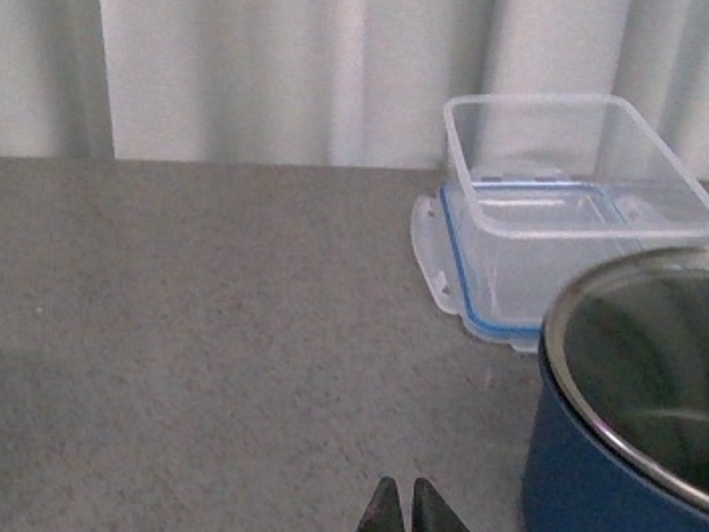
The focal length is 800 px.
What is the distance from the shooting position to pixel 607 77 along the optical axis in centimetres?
61.3

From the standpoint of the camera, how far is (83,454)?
1.172 ft

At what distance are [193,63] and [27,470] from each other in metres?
0.37

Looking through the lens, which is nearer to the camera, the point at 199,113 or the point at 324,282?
the point at 324,282

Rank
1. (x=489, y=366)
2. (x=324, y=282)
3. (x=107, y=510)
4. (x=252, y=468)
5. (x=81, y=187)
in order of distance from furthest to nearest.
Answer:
(x=81, y=187)
(x=324, y=282)
(x=489, y=366)
(x=252, y=468)
(x=107, y=510)

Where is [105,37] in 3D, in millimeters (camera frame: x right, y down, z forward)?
(-188, -172, 607)

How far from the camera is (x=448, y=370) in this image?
424 mm

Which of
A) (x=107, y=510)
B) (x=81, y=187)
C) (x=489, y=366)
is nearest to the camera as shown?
(x=107, y=510)

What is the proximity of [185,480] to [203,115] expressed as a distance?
0.37 meters

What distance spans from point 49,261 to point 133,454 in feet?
0.66

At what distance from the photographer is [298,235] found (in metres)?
0.55

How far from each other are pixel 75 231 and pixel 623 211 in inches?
14.69

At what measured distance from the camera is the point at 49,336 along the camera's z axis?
0.44 m

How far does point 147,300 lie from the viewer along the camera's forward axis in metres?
0.47

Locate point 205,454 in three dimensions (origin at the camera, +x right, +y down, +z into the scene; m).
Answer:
(-0.068, 0.087, 0.361)

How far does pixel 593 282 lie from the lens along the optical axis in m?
0.33

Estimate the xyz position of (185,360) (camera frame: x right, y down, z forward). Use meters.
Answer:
(-0.090, 0.051, 0.423)

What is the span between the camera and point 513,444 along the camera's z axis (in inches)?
14.76

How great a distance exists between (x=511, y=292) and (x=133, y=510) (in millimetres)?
227

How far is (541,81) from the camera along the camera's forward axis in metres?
0.61

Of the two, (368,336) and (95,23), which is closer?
(368,336)

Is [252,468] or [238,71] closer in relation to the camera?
[252,468]

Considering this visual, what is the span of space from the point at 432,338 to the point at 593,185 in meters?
0.22
